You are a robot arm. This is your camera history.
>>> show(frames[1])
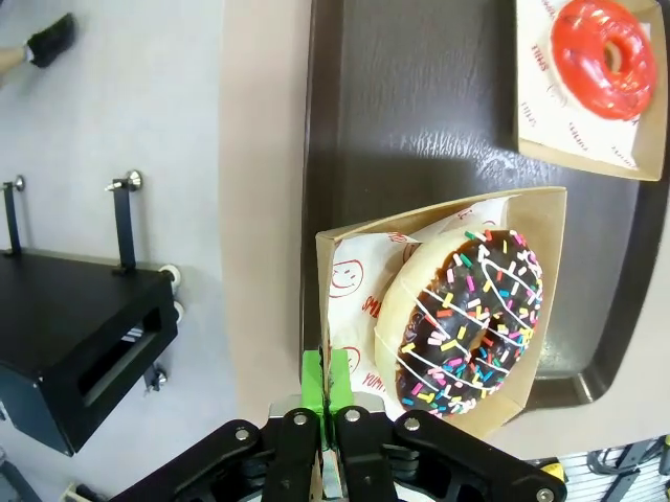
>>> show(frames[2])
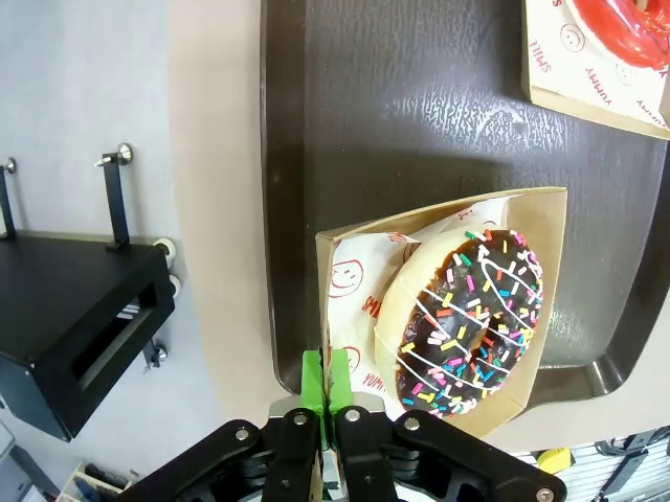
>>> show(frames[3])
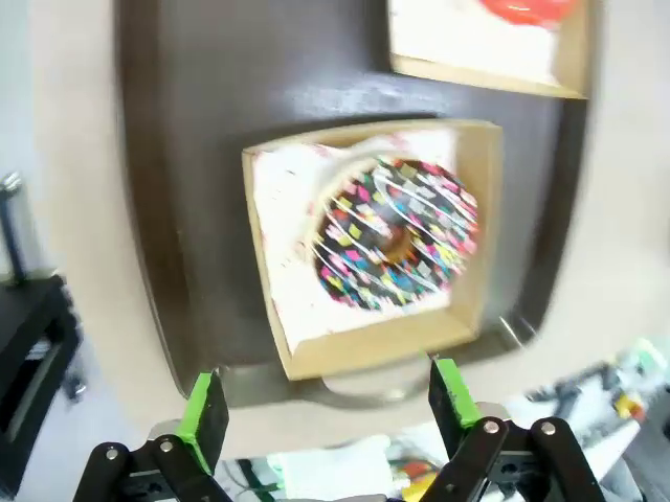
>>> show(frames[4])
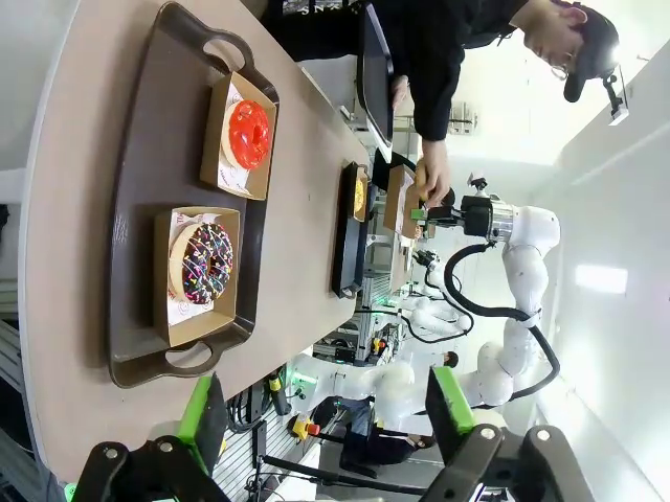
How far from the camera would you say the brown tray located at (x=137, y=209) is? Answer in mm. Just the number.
341
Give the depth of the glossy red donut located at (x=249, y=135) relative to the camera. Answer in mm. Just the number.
462
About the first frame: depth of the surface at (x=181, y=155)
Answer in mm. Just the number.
1101
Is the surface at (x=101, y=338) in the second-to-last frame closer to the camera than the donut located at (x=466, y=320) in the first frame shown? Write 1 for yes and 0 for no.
0
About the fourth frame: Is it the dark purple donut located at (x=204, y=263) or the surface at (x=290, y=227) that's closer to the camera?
dark purple donut located at (x=204, y=263)
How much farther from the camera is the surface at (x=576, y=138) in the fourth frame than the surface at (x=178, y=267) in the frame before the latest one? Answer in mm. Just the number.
3163
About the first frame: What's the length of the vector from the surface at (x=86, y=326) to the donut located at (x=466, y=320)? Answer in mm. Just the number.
978
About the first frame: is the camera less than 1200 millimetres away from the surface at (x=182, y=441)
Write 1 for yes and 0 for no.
0
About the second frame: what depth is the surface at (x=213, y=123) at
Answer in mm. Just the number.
214
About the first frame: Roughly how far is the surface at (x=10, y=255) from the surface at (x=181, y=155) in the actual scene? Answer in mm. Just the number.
979
